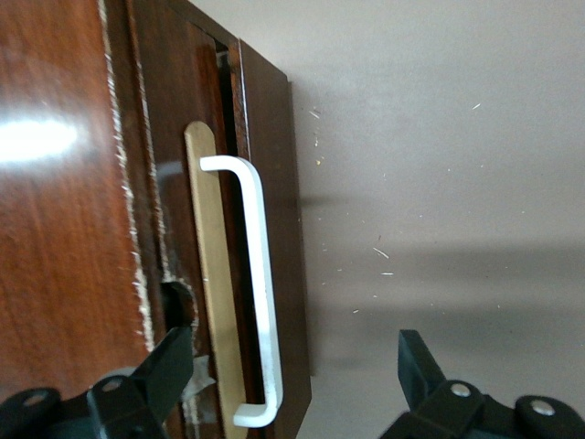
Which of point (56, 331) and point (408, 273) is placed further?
point (408, 273)

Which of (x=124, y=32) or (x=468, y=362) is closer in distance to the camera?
(x=124, y=32)

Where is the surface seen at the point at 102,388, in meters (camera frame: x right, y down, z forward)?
(-0.059, 0.050, 0.107)

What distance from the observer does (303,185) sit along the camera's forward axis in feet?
1.142

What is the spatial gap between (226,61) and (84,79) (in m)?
0.100

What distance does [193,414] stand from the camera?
0.185 m

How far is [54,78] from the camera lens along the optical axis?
0.525 ft

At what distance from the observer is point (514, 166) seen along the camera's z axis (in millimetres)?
292

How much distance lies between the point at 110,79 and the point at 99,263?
0.278ft

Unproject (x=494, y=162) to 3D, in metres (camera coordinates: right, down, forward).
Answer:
(0.168, -0.051, 0.296)

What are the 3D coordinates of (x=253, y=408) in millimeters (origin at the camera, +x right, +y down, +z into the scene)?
(-26, 117, 223)

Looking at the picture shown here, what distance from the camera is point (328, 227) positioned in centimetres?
34.7

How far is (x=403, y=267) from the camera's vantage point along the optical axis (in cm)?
33.3

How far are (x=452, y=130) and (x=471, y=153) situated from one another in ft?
0.082

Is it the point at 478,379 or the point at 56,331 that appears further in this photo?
the point at 478,379

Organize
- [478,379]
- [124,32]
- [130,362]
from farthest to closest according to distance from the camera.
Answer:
[478,379] → [130,362] → [124,32]

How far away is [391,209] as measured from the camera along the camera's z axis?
0.328 metres

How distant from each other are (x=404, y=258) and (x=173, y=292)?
0.224 metres

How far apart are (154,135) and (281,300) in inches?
6.72

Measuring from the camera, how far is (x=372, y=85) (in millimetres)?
315

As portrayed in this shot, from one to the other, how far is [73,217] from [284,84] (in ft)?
0.722

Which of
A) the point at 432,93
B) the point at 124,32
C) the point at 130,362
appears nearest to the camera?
the point at 124,32

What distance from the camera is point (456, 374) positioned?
1.091 ft
